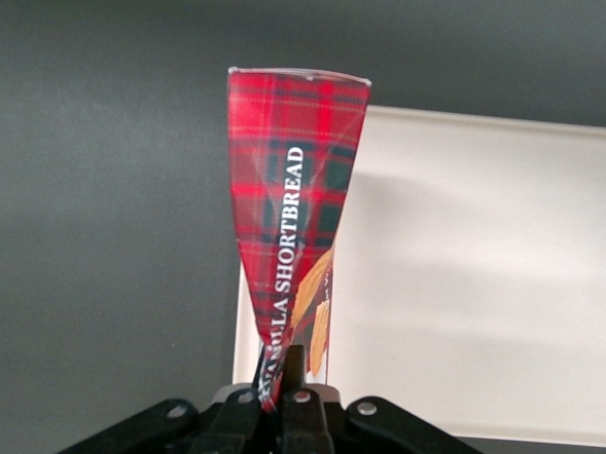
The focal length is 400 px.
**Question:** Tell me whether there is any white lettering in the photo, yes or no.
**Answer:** Yes, there is white lettering on the package.

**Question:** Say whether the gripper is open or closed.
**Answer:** The gripper is closed on a package.

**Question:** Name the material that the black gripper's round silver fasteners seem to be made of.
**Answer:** Metal

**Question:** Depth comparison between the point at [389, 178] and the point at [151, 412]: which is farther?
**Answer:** point at [389, 178]

